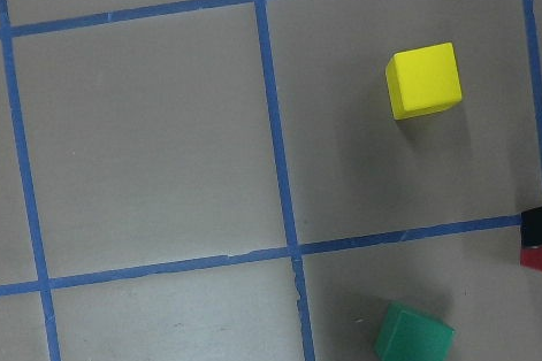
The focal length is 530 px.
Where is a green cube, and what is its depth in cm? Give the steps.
Location: (413, 342)
Edges: (381, 330), (447, 354)
Size in the image = √((447 - 381)² + (354 - 330)²) = 70 px
True size ≈ 5.8 cm
Distance from the camera = focal length · true size / size in the image = 530 · 5.8 / 70 = 43.9 cm
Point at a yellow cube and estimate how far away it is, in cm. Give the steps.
Location: (424, 86)
Edges: (387, 88), (457, 74)
Size in the image = √((457 - 387)² + (88 - 74)²) = 71 px
True size ≈ 5.9 cm
Distance from the camera = focal length · true size / size in the image = 530 · 5.9 / 71 = 44.0 cm
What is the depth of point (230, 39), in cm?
49.2
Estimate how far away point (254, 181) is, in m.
0.496
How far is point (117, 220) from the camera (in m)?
0.500
